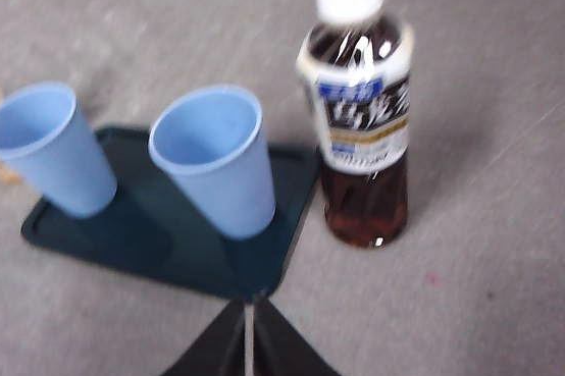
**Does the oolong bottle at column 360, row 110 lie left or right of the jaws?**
Right.

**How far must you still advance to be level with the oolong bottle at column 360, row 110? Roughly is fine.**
About 0.14 m.

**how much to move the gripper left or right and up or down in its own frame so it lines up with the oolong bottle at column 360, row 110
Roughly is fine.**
0.06 m right, 0.03 m up.

